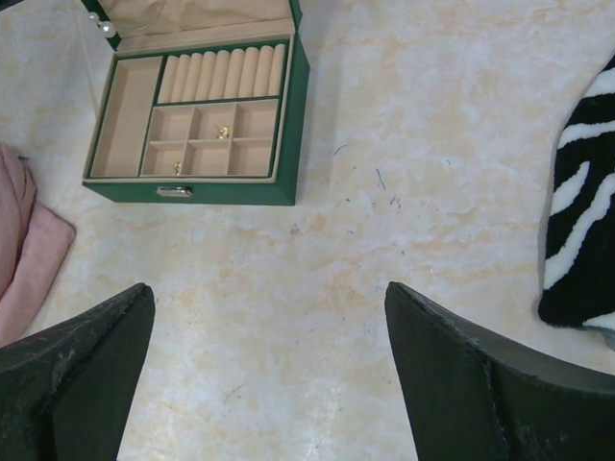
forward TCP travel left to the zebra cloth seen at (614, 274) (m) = 0.092
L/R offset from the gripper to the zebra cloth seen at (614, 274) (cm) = right: 25.3
